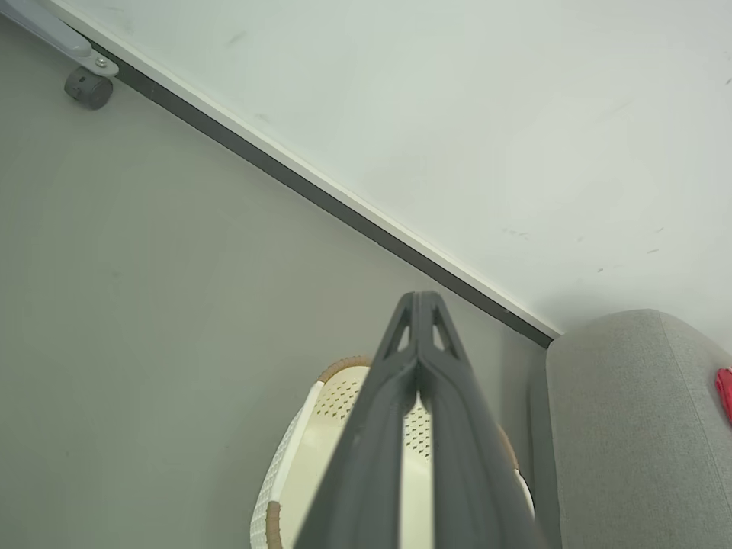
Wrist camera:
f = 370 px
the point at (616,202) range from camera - 590 mm
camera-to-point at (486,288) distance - 773 mm
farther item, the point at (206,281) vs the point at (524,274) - The point at (524,274)
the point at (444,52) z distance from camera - 528 mm
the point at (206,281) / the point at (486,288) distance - 536 mm
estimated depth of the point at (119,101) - 662 mm
